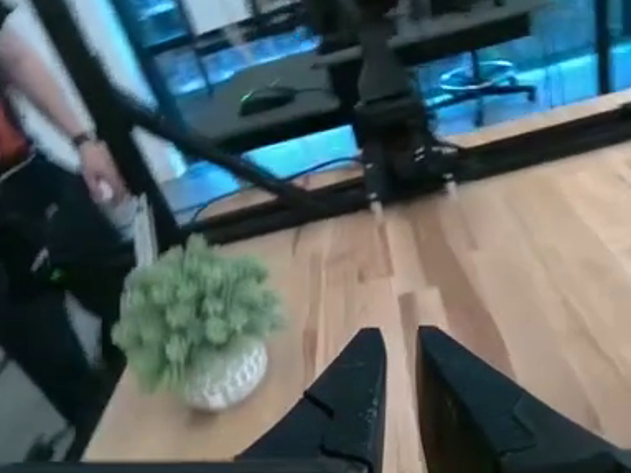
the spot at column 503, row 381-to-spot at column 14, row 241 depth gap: 76.0 cm
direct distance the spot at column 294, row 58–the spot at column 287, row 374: 106.8 cm
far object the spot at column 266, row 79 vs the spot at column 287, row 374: the spot at column 266, row 79
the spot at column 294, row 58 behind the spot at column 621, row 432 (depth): 105.1 cm
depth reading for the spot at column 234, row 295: 46.7 cm
